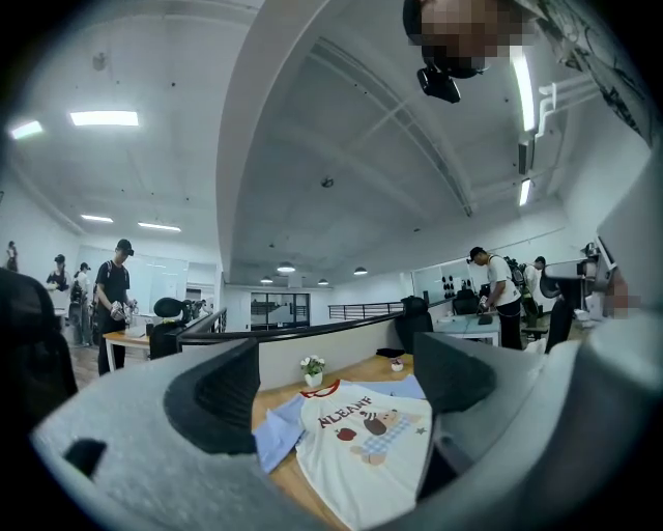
1. Identify whichever of pixel (x=356, y=131) and pixel (x=366, y=221) lies farther from the camera.
pixel (x=366, y=221)
2. At what distance from the camera does pixel (x=314, y=394) appear? Measure in m.
Close to 0.56 meters.
3. Guess how far pixel (x=403, y=240) is from the lens. Measure in m.
I'd estimate 5.67 meters.
4. I need the actual distance from pixel (x=332, y=174) to pixel (x=314, y=394), not the on-screen one. Measure in m.
That's roughly 3.20 meters.
5. Say how far pixel (x=366, y=221) is from pixel (x=246, y=234). Measure in m.
My estimate is 3.64 meters.
6. What's the depth of pixel (x=246, y=234) in this frame? Measure in m.
The camera is 4.32 meters from pixel (x=246, y=234).
7. Work out how far pixel (x=403, y=240) is from pixel (x=333, y=222). Measure in m.
2.94 meters
